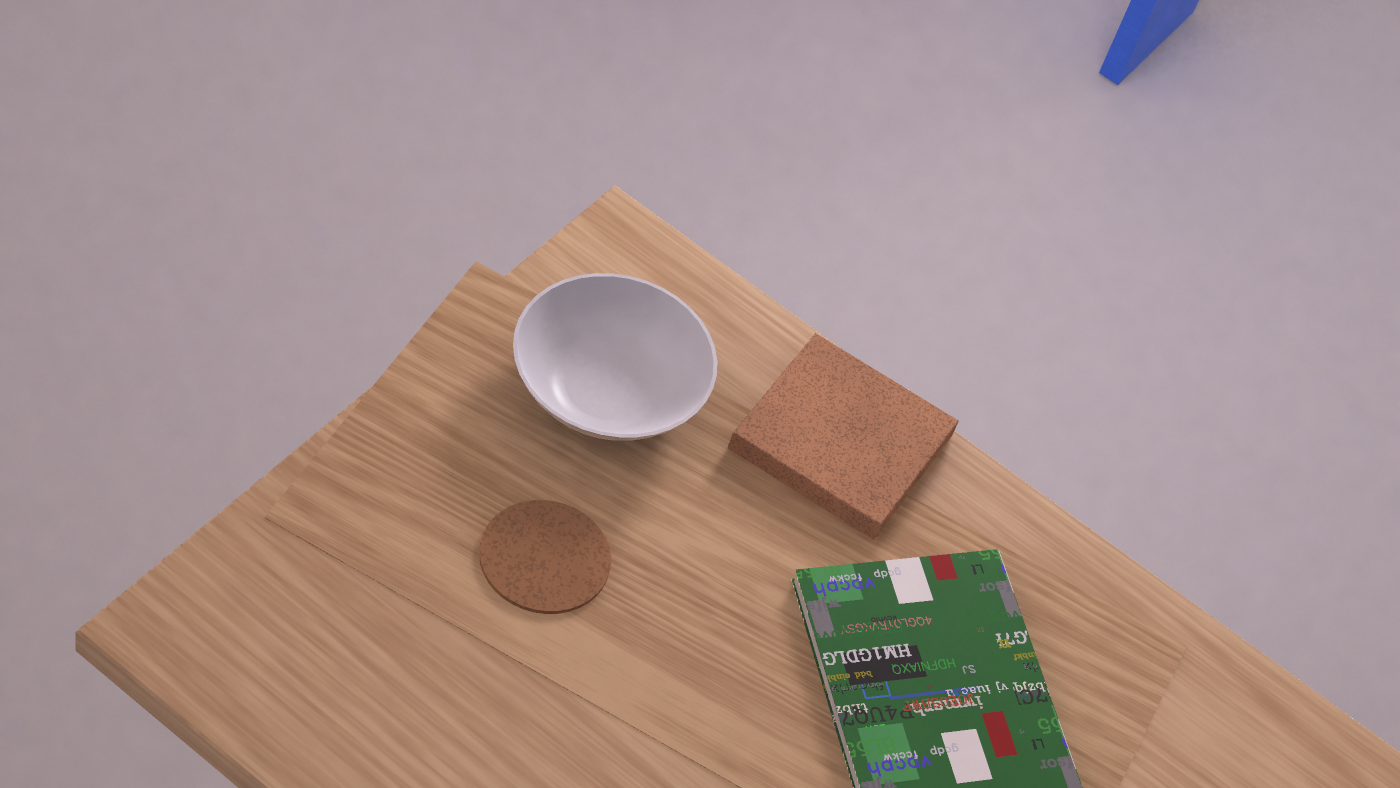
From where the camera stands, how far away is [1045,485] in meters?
3.123

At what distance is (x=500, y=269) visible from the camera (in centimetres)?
316.6

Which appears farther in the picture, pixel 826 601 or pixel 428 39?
pixel 428 39

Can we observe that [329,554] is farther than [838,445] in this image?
No

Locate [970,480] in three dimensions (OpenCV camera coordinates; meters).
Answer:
(0.207, 0.066, 1.963)

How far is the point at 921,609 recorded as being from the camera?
1.865 metres

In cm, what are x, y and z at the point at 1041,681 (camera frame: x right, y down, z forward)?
(24.6, 20.7, 184.7)

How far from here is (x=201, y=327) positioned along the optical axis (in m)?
3.027

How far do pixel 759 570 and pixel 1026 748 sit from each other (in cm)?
23.2

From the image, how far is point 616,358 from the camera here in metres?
1.964

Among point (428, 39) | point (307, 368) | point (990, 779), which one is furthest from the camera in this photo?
point (428, 39)

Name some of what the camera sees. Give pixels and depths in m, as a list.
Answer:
- coaster (545, 556): 1.843 m

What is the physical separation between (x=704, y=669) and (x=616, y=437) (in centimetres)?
18.4

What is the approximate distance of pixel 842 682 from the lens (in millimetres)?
1815

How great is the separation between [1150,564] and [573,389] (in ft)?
4.346

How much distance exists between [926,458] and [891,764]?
0.264m

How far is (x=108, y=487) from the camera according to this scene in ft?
9.417

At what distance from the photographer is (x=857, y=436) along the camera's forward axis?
194.0 centimetres
